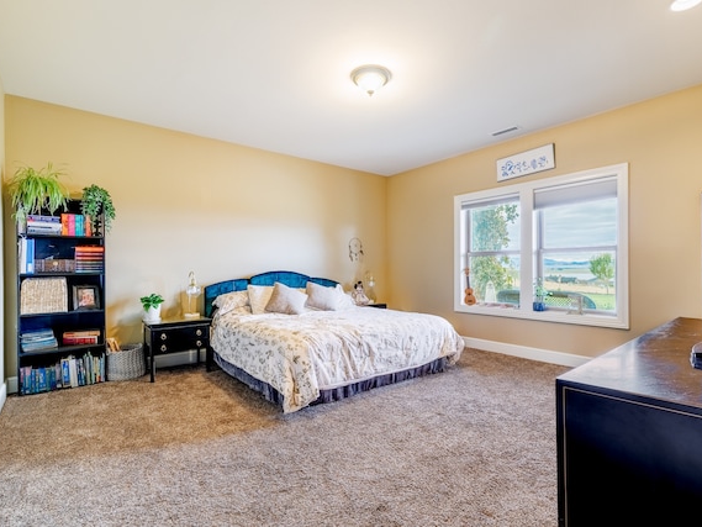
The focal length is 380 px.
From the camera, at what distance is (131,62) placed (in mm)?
2944

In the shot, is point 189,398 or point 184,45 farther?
point 189,398

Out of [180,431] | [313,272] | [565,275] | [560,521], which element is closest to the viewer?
[560,521]

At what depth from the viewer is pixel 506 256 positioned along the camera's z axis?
15.8 ft

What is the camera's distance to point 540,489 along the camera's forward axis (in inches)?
74.4

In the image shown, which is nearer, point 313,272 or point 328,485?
point 328,485

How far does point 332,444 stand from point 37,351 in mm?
2815

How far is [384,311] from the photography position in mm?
4594

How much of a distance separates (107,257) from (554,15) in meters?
4.38

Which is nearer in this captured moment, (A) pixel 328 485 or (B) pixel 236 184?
(A) pixel 328 485

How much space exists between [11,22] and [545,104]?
4.25 metres

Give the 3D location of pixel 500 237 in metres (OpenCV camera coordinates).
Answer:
(1.96, -0.34, 4.89)

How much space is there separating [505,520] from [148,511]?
1633 mm

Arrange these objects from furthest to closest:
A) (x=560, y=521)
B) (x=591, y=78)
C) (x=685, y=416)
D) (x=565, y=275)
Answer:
(x=565, y=275), (x=591, y=78), (x=560, y=521), (x=685, y=416)

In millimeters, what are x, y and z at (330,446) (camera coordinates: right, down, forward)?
(-130, 1155, 2387)

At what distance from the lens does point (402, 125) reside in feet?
13.6

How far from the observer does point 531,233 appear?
442cm

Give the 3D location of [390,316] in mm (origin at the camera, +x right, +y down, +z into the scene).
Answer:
(435, 578, 4101)

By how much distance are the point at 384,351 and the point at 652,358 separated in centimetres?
233

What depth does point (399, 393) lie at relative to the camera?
335 centimetres

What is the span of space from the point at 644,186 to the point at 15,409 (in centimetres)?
578

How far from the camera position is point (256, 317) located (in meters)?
3.99

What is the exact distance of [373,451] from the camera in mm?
2314
